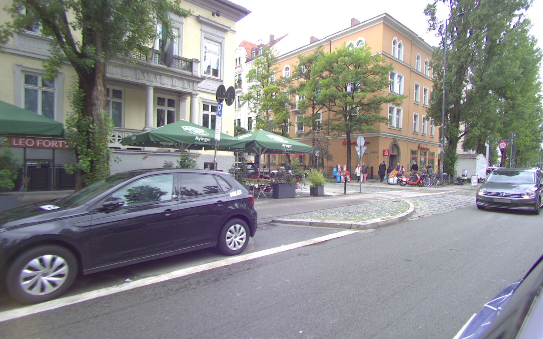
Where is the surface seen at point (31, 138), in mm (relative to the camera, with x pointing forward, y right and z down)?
(10624, -8929, -997)

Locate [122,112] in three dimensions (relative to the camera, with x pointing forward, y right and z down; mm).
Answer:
(14193, -7364, -2619)

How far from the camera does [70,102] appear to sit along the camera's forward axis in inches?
294

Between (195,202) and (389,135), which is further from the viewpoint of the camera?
(389,135)

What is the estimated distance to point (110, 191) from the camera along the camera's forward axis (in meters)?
3.63

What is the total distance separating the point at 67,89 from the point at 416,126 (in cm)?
3777

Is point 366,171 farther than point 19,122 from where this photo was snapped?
Yes

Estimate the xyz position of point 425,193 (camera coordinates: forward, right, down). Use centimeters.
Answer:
(1519, 851, 142)

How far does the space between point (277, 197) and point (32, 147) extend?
9531mm

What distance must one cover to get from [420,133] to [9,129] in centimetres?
3963

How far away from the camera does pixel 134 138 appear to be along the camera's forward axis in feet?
31.3

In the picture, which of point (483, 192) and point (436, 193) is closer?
point (483, 192)

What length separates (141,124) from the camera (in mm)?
14648

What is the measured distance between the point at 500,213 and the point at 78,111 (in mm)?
13442

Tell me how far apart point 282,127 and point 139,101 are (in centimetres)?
2192

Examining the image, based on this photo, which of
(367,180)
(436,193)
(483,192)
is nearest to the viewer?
(483,192)

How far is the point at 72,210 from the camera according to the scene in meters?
3.30

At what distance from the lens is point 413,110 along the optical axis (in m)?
34.9

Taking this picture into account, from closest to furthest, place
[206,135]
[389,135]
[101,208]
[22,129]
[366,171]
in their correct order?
[101,208] < [22,129] < [206,135] < [366,171] < [389,135]

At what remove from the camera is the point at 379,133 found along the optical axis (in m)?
30.2

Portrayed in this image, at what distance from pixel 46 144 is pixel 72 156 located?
4901 millimetres

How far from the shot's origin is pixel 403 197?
1289 centimetres

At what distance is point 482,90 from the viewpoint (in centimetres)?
2386
